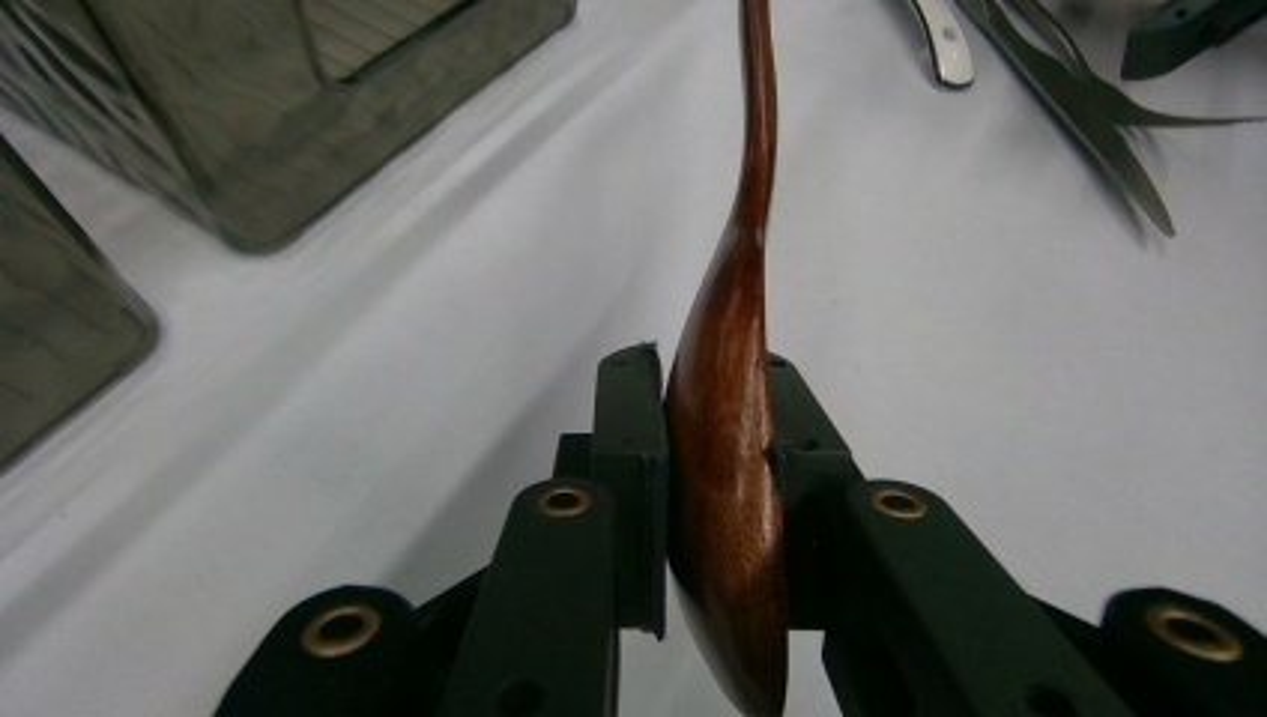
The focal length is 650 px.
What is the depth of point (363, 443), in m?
0.147
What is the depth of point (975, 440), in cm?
16.9
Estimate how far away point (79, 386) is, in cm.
13.7
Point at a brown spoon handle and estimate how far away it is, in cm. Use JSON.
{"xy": [727, 509], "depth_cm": 7.5}
